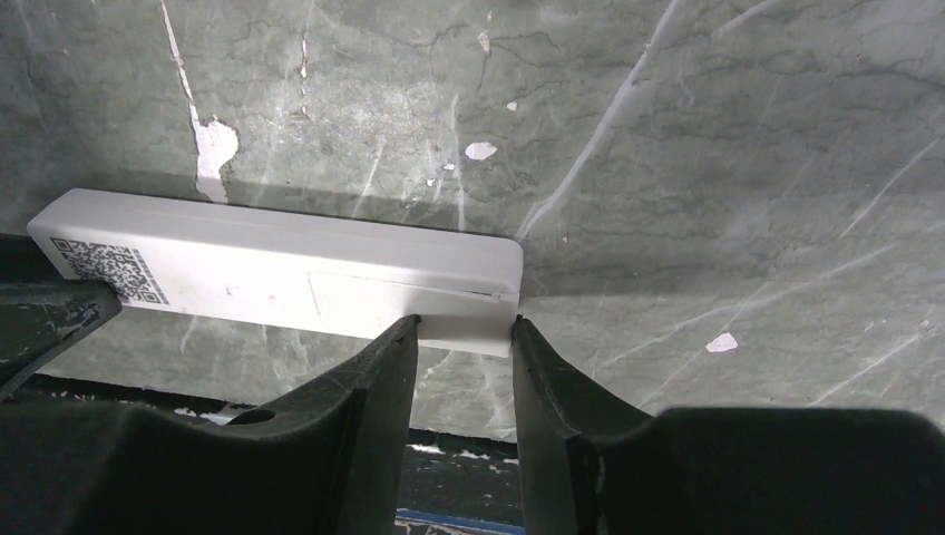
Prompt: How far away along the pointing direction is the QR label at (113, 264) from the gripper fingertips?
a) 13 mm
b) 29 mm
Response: a) 13 mm

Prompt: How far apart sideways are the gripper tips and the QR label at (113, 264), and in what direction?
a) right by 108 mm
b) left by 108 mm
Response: b) left by 108 mm

